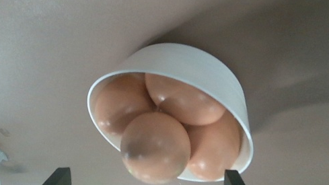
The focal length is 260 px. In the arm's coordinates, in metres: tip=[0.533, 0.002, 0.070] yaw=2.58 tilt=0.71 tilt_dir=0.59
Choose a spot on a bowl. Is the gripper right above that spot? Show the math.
Bowl: at (203, 63)
Going straight down, the gripper lands at: (150, 175)
Gap right in the picture: about 0.017 m
Gap up in the picture: about 0.056 m
Picture right, in the arm's axes = (cos(yaw), sin(yaw)) = (cos(2.58), sin(2.58)) = (-0.846, 0.533)
Picture up, in the arm's axes = (-sin(yaw), cos(yaw)) = (-0.533, -0.846)
Move = gap right * picture right + gap up * picture up = 0.017 * (-0.846, 0.533) + 0.056 * (-0.533, -0.846) = (-0.044, -0.038) m
New position = tip + move = (0.533, 0.002) + (-0.044, -0.038) = (0.489, -0.036) m
Distance to move = sqrt((-0.044)^2 + (-0.038)^2) = 0.058 m
Lined up (within 0.02 m)? 0.058 >= 0.02, so no
